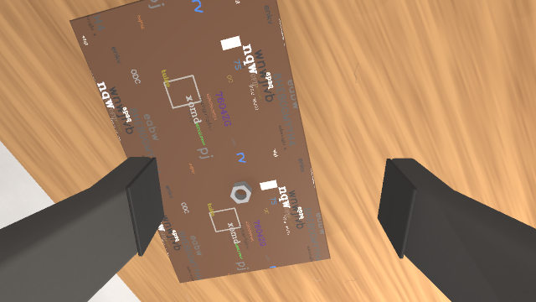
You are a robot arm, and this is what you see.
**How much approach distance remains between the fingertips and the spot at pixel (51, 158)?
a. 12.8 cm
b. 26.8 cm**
a

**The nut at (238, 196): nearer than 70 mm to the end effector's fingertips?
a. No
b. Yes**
a

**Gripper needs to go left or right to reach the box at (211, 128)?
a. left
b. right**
a

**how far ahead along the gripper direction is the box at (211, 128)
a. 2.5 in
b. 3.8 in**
b

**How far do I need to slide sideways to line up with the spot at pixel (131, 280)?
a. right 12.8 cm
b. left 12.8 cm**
b

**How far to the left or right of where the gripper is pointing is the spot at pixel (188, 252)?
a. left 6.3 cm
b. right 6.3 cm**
a

